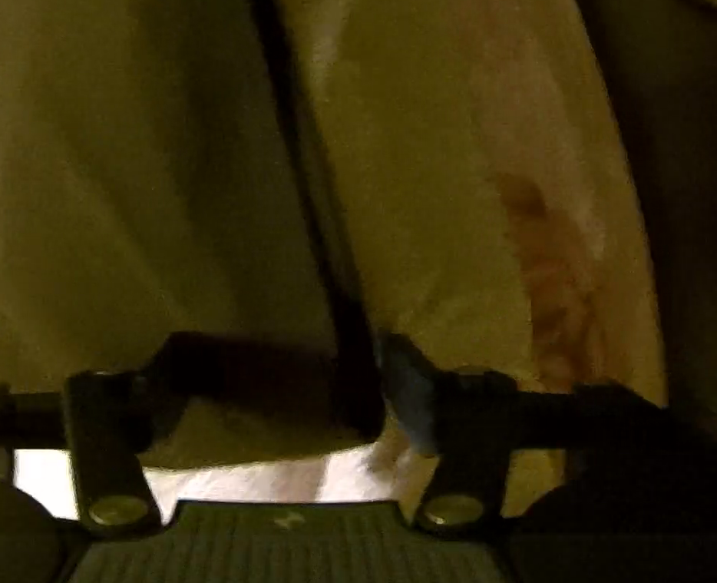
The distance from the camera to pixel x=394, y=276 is 12.8 cm.
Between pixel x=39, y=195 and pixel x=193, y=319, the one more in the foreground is pixel x=193, y=319.
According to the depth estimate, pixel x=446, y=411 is 9.7 cm from the camera.
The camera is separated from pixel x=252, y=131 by 13.8 cm.
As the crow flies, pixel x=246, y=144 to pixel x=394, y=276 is 5.1 cm.
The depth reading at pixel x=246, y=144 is 13.9 cm.
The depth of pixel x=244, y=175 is 14.0 cm.
